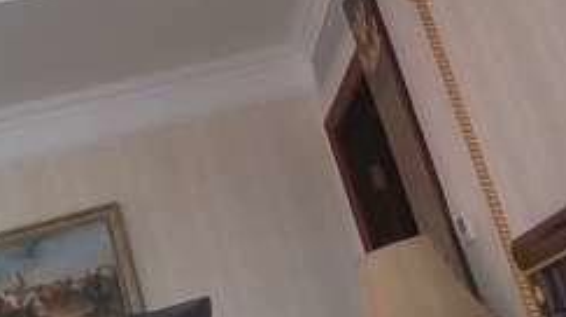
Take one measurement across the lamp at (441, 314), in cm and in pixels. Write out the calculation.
Real span ~ 34.8 cm
Edges: (367, 316), (493, 313)
Apparent span = sqrt((493 - 367)**2 + (316 - 313)**2) = 126 px
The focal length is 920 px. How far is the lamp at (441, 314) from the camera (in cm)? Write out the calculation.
Distance from the camera = focal length * real span / apparent span = 920 * 34.8 / 126 = 254.1 cm
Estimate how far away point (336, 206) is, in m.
4.016
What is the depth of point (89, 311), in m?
3.649
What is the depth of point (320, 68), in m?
4.015
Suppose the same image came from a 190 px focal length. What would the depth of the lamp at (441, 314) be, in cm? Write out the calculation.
Distance from the camera = focal length * real span / apparent span = 190 * 34.8 / 126 = 52.5 cm
